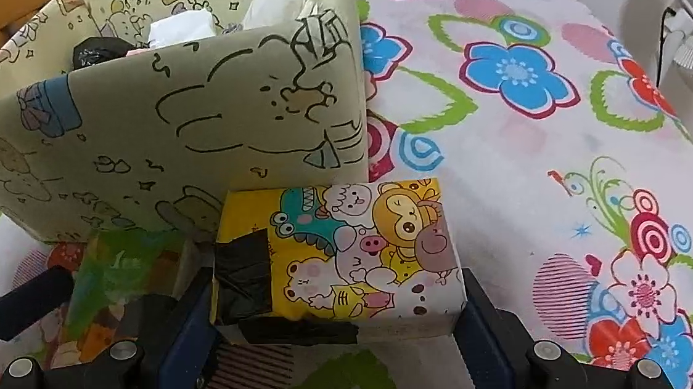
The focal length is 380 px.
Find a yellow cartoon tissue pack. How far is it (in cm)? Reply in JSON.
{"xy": [339, 264], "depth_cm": 10.7}
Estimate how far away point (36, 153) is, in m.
0.11
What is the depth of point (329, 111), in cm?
10.1
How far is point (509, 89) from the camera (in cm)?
21.0
